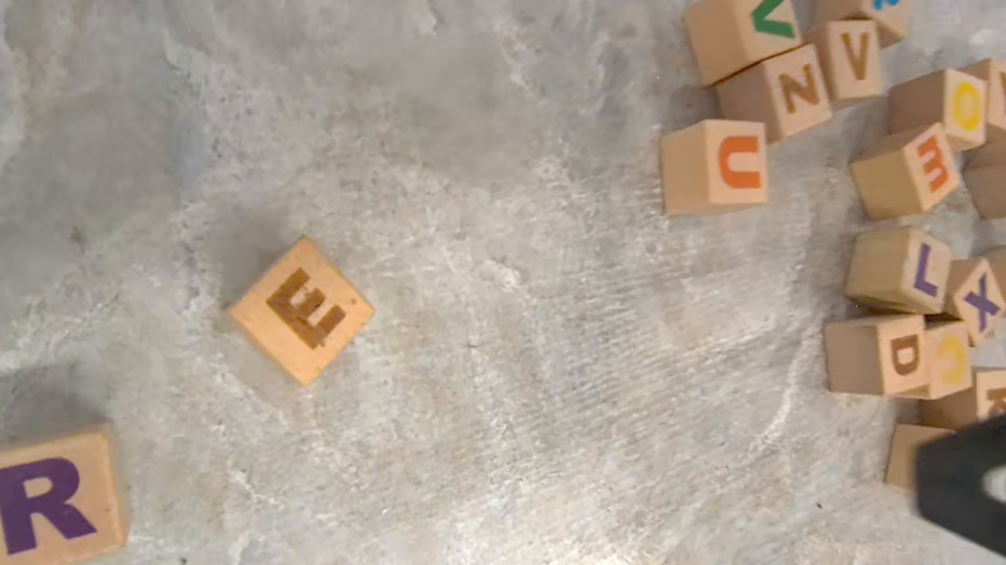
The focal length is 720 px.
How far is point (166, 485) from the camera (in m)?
0.217
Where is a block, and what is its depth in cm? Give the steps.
Position in the image: (302, 309)
Edge pixels: (264, 273), (341, 350)
Apparent size = sqrt((341 - 264)^2 + (350 - 273)^2) = 109 px
Real size ≈ 2.9 cm
Depth = focal length * real size / apparent size = 720 * 2.9 / 109 = 19.2 cm
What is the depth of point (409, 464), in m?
0.250
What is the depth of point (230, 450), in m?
0.225
